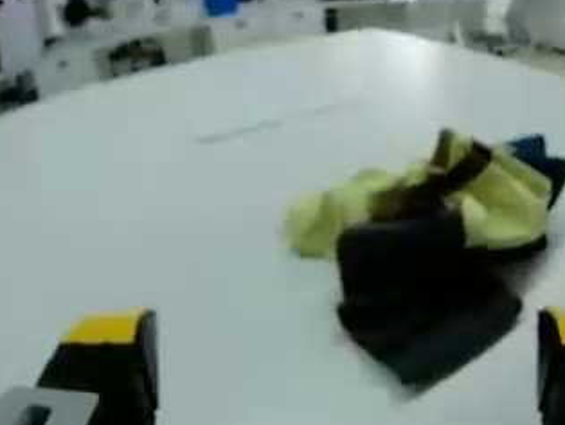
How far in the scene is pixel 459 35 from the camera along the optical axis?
7.692 feet

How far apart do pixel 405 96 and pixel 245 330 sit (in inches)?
19.38

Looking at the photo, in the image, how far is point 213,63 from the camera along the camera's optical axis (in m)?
0.95

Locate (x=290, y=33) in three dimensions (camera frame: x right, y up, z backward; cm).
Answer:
(2.8, 116.4, -231.7)

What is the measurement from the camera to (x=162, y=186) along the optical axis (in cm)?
42.6

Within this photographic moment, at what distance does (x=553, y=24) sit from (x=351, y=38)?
4118mm

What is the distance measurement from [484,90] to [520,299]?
0.49m

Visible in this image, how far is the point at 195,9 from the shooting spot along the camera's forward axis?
2.16m

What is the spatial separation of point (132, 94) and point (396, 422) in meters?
0.82

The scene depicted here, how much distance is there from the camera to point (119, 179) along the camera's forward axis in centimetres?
45.3

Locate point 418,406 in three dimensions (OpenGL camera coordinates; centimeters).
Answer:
(6.9, -11.0, -18.4)

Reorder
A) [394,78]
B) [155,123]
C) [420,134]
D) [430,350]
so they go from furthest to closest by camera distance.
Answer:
1. [394,78]
2. [155,123]
3. [420,134]
4. [430,350]

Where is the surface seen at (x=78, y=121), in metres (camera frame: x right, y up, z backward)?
(-0.419, 0.163, -0.680)

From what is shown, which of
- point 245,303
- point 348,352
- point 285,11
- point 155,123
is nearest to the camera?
point 348,352

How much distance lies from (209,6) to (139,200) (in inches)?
88.18

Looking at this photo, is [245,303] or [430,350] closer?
[430,350]

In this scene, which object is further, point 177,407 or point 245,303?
point 245,303

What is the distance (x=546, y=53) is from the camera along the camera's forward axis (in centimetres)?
338.6

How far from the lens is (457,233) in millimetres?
214

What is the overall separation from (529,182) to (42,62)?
7.753ft

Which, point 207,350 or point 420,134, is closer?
point 207,350

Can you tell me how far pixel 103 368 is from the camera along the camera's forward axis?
8.3 cm

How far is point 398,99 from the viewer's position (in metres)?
0.57
